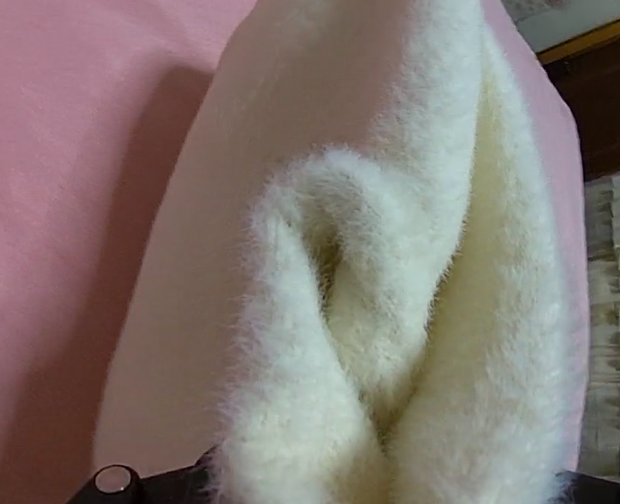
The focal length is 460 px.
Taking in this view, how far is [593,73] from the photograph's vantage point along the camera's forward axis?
6.217 feet

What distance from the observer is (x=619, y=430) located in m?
0.873

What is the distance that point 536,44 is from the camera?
1.530 meters

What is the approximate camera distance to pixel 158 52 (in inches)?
11.48

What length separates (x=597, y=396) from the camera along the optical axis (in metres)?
0.978

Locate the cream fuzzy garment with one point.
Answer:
(398, 257)

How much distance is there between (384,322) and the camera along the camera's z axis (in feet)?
0.239

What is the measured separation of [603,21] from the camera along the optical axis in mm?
1325

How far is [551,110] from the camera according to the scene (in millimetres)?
976

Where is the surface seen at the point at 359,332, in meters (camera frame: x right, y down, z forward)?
(0.008, 0.013, 0.074)
